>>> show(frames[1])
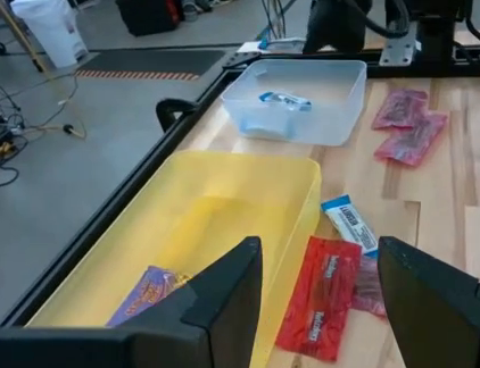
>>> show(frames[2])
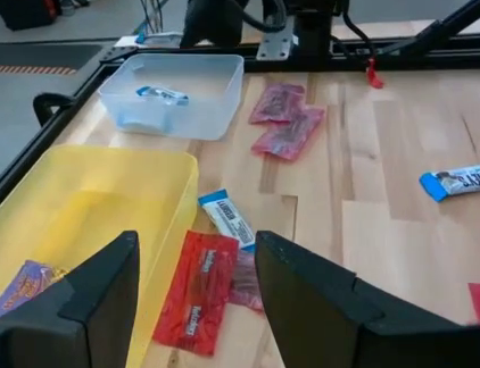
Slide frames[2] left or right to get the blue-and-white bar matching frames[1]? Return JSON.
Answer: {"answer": "right"}
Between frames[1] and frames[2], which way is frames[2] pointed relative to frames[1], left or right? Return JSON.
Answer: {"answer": "right"}
